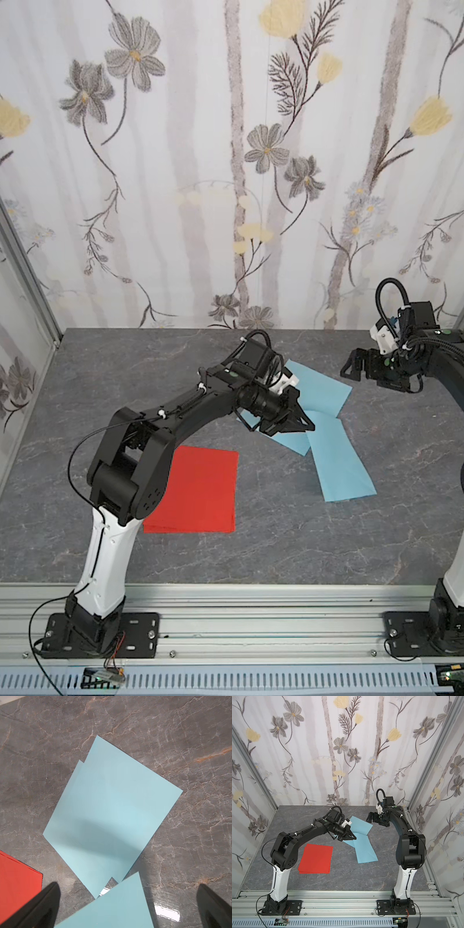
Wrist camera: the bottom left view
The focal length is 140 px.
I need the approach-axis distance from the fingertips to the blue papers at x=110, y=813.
169 millimetres
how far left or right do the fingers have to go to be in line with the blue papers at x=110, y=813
Left: 32 millimetres
